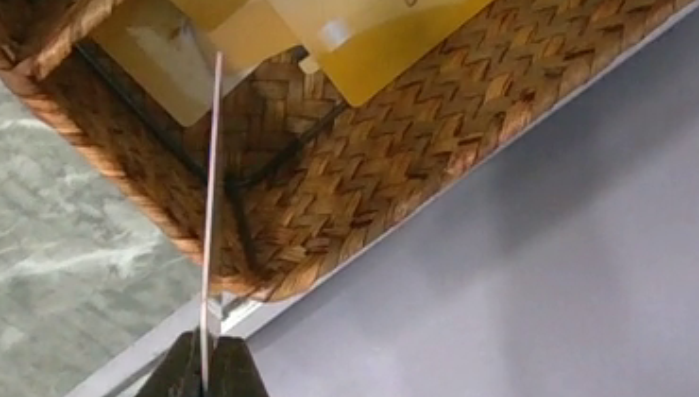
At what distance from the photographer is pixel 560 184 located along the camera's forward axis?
0.325 meters

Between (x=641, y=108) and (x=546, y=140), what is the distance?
0.036 meters

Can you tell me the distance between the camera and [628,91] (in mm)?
338

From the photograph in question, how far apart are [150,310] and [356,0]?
0.140 metres

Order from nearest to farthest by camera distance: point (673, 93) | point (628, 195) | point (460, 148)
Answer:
point (460, 148)
point (628, 195)
point (673, 93)

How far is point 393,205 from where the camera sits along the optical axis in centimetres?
23.4

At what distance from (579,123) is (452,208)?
0.193 ft

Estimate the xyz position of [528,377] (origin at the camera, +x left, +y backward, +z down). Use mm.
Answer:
(-57, -275, 59)

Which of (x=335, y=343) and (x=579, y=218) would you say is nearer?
(x=579, y=218)

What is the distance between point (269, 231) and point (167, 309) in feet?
0.258

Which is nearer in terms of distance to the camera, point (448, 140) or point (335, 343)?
point (448, 140)

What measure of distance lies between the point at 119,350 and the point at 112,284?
3.1cm

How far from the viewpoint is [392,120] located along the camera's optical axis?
27.1 centimetres

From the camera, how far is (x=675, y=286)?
268 millimetres

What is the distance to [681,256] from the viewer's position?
27.5cm

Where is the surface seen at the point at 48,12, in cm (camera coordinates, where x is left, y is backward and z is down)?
(8.6, -22.8, -5.3)

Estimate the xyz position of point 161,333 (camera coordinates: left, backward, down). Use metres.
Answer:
(0.075, -0.319, 0.054)

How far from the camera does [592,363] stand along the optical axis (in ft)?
0.867

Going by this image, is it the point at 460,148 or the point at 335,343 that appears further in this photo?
the point at 335,343

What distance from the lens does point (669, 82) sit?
0.330m

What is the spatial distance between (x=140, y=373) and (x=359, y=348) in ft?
0.295

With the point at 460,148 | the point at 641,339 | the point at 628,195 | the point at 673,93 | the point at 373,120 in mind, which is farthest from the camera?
the point at 673,93

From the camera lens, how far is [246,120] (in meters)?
0.288
